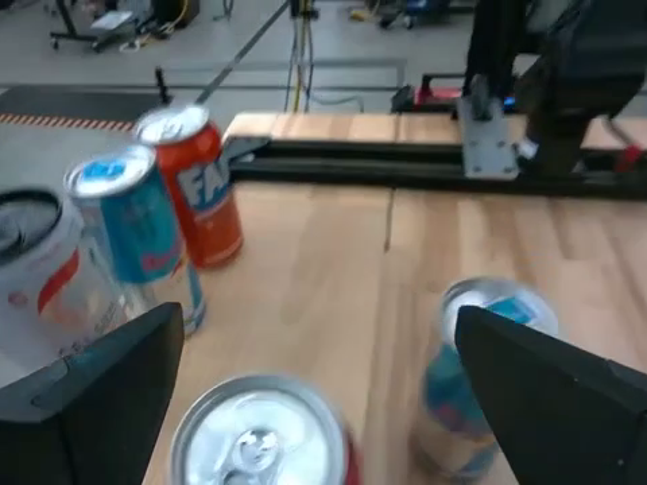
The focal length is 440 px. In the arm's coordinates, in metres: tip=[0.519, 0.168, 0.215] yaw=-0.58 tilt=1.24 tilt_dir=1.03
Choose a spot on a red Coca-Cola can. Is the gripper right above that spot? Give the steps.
Red Coca-Cola can: pixel (264, 435)
Spot straight below the gripper: (331, 418)
Error right in the picture ~ -0.021 m
Error up in the picture ~ -0.004 m
Picture right, in the arm's axes = (cos(yaw), sin(yaw)) = (cos(-0.58), sin(-0.58)) = (0.836, -0.548)
Picture up, in the arm's axes = (-sin(yaw), cos(yaw)) = (0.548, 0.836)
Move = error right * picture right + error up * picture up = -0.021 * (0.836, -0.548) + (-0.004) * (0.548, 0.836) = (-0.020, 0.008) m
New position = tip + move = (0.519, 0.168) + (-0.020, 0.008) = (0.499, 0.176) m
Distance to move = sqrt((-0.020)**2 + 0.008**2) = 0.022 m
Lined up (within 0.02 m)? 0.022 >= 0.02, so no
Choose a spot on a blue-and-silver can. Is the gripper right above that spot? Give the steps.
Blue-and-silver can: pixel (456, 446)
Spot straight below the gripper: (331, 418)
Error right in the picture ~ 0.066 m
Error up in the picture ~ 0.043 m (as if seen from straight overhead; perspective puts the point's pixel below the landing spot)
Picture right, in the arm's axes = (cos(yaw), sin(yaw)) = (cos(-0.58), sin(-0.58)) = (0.836, -0.548)
Picture up, in the arm's axes = (-sin(yaw), cos(yaw)) = (0.548, 0.836)
Move = error right * picture right + error up * picture up = 0.066 * (0.836, -0.548) + 0.043 * (0.548, 0.836) = (0.079, 0.000) m
New position = tip + move = (0.519, 0.168) + (0.079, 0.000) = (0.598, 0.168) m
Distance to move = sqrt(0.079**2 + 0.000**2) = 0.079 m
Lined up (within 0.02 m)? 0.079 >= 0.02, so no
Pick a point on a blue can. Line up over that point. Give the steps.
Blue can: pixel (113, 183)
Spot straight below the gripper: (331, 418)
Error right in the picture ~ -0.105 m
Error up in the picture ~ 0.132 m
Picture right, in the arm's axes = (cos(yaw), sin(yaw)) = (cos(-0.58), sin(-0.58)) = (0.836, -0.548)
Picture up, in the arm's axes = (-sin(yaw), cos(yaw)) = (0.548, 0.836)
Move = error right * picture right + error up * picture up = -0.105 * (0.836, -0.548) + 0.132 * (0.548, 0.836) = (-0.015, 0.168) m
New position = tip + move = (0.519, 0.168) + (-0.015, 0.168) = (0.504, 0.336) m
Distance to move = sqrt((-0.015)**2 + 0.168**2) = 0.169 m
Lined up to begin with (within 0.02 m)? 0.169 >= 0.02, so no
